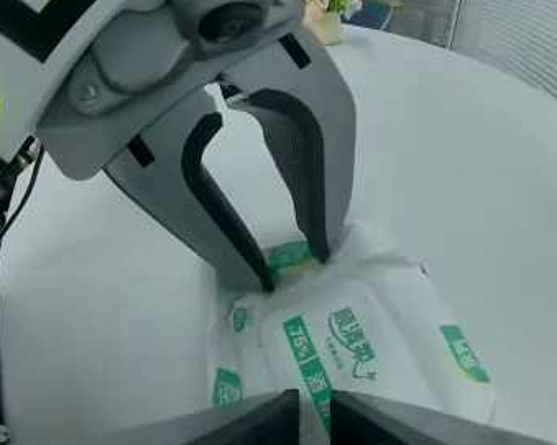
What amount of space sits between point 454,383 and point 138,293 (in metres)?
0.230

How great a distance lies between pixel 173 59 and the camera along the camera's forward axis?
8.1 centimetres

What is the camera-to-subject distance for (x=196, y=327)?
0.166 m

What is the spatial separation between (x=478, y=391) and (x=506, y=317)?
0.078 metres

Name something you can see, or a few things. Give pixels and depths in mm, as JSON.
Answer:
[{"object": "pack", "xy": [405, 340], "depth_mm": 104}]

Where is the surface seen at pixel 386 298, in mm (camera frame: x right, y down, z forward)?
(57, 39, 119)

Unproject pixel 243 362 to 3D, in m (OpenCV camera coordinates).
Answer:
(-0.021, 0.075, 0.122)

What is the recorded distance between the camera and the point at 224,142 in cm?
30.8

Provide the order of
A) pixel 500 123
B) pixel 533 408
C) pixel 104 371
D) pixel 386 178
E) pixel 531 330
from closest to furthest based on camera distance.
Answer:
1. pixel 533 408
2. pixel 531 330
3. pixel 104 371
4. pixel 386 178
5. pixel 500 123

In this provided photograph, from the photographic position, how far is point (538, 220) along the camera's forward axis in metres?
0.166

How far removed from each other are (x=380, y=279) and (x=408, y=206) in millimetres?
104

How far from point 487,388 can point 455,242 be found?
0.386 feet

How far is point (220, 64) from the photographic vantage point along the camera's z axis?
8.9 centimetres

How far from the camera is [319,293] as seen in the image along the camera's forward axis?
129 millimetres

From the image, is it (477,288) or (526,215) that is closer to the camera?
(477,288)

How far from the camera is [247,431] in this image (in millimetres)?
62

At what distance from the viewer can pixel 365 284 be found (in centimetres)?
12.6

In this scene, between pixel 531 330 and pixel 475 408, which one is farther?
pixel 531 330
